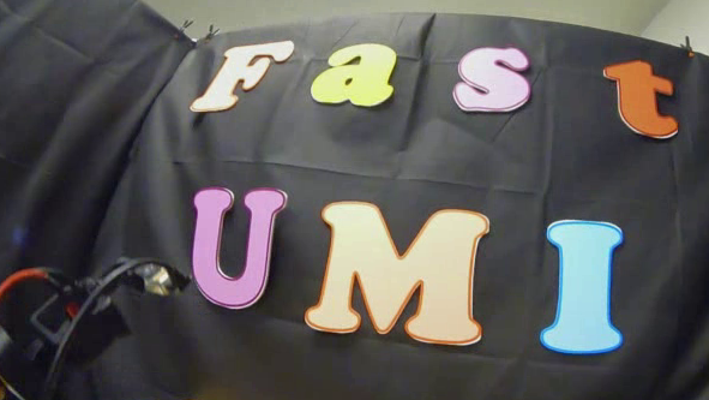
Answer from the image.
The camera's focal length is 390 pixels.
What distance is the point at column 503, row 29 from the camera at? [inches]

39.3 inches.

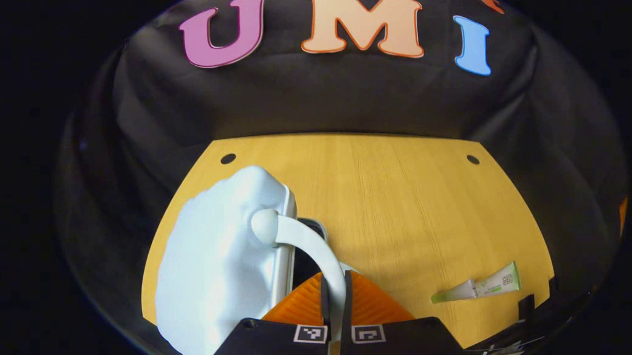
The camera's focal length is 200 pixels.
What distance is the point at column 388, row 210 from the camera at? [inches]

13.0 inches.

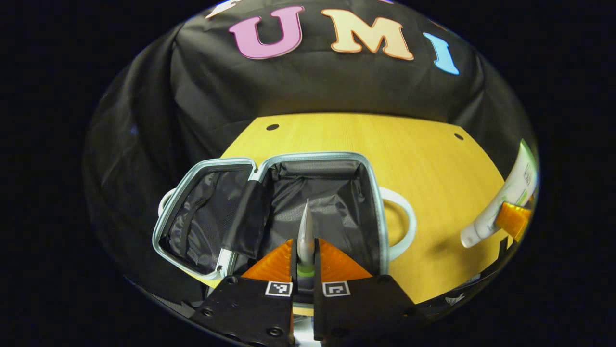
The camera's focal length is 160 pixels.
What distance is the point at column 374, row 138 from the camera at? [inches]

18.0 inches.

